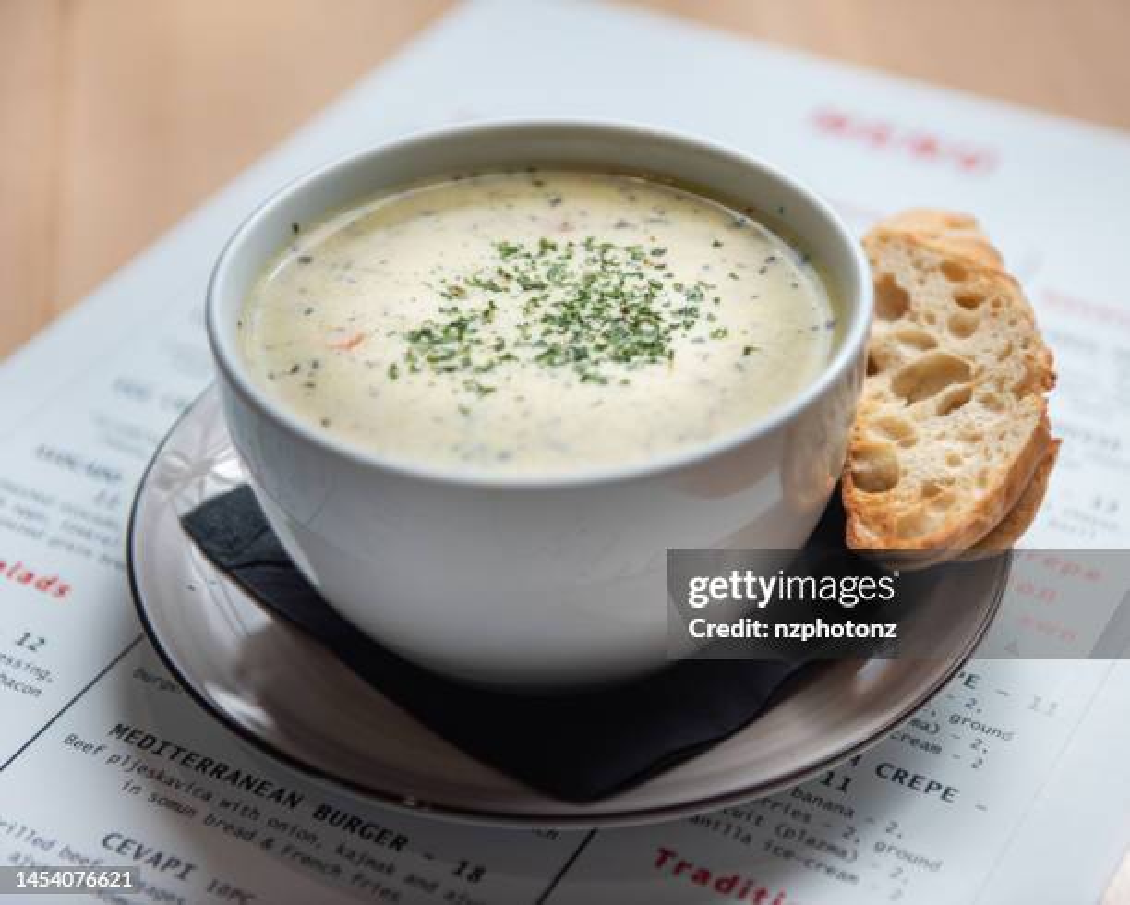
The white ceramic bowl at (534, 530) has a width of one hundred fourteen millimetres.
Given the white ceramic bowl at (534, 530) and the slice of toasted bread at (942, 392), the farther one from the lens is the slice of toasted bread.
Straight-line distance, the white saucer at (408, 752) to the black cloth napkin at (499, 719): nineteen millimetres.
